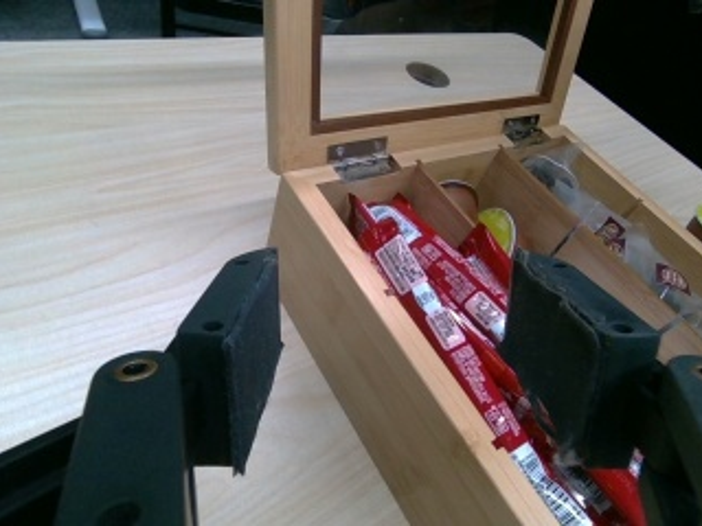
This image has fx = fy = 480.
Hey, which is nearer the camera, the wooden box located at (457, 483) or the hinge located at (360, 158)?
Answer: The wooden box.
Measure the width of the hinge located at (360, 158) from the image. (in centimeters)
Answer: 2 cm.
